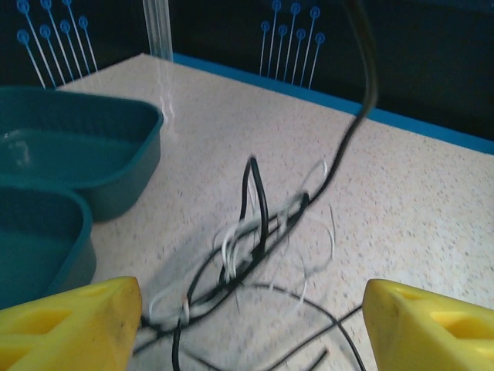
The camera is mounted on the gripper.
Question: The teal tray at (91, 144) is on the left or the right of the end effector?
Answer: Should be left.

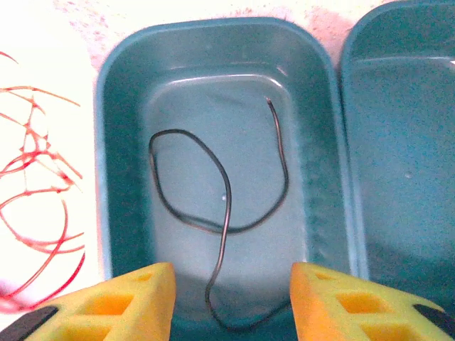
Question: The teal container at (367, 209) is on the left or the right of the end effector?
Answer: Should be right.

